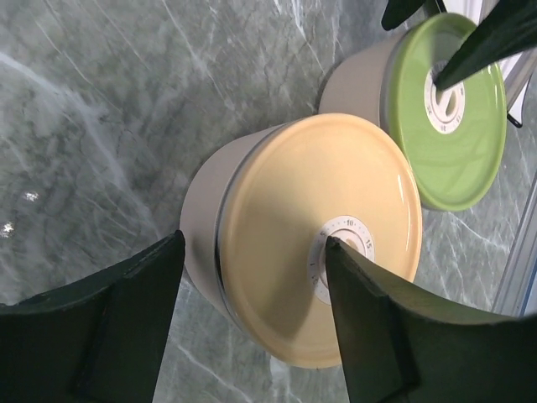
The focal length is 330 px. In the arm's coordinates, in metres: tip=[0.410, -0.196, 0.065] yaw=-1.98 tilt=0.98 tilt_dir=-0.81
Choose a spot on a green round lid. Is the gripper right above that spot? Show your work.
Green round lid: pixel (448, 132)
Going straight down, the gripper lands at: (254, 242)
Error right in the image ≈ 0.123 m
Error up in the image ≈ 0.061 m
Image right, in the arm's axes = (cos(yaw), sin(yaw)) = (cos(-1.98), sin(-1.98)) = (-0.398, -0.917)
Image up, in the arm's axes = (-sin(yaw), cos(yaw)) = (0.917, -0.398)
Move = error right × image right + error up × image up = 0.123 × (-0.398, -0.917) + 0.061 × (0.917, -0.398) = (0.007, -0.137) m
Target = tip + move = (0.410, -0.196) + (0.007, -0.137) = (0.417, -0.333) m
Distance to move = √(0.007² + (-0.137)²) = 0.137 m
Lined up (within 0.02 m)? 0.137 ≥ 0.02, so no
